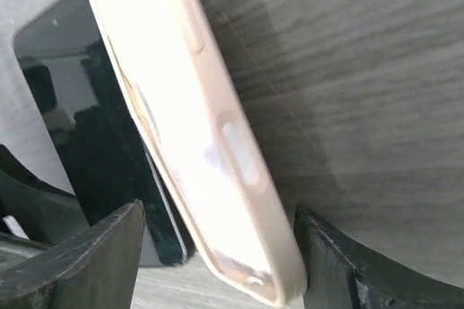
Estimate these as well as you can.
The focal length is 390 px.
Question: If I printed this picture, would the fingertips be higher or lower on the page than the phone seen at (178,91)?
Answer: Lower

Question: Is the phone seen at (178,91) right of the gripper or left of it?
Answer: Left

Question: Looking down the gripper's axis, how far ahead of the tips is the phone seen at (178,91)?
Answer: 2 cm

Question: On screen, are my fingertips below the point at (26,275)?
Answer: No

